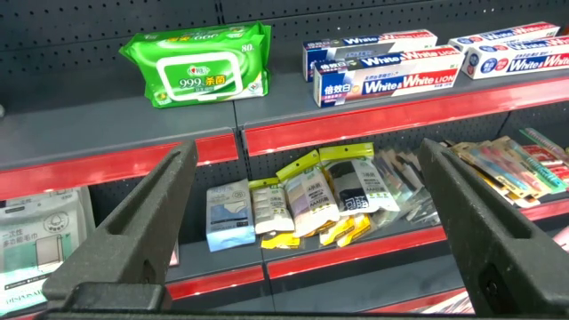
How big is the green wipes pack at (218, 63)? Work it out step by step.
True span ~ 18.2 cm
Endpoints: (142, 71), (266, 59)
Span in the image = sqrt((266 - 142)**2 + (71 - 59)**2) = 125 px
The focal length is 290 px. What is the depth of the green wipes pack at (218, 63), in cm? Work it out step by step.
Depth = focal length * true span / span in the image = 290 * 18.2 / 125 = 42.2 cm
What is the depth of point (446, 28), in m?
0.636
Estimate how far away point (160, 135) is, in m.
0.424
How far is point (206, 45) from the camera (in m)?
0.409
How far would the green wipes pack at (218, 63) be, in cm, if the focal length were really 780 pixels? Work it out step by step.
Depth = focal length * true span / span in the image = 780 * 18.2 / 125 = 113.6 cm
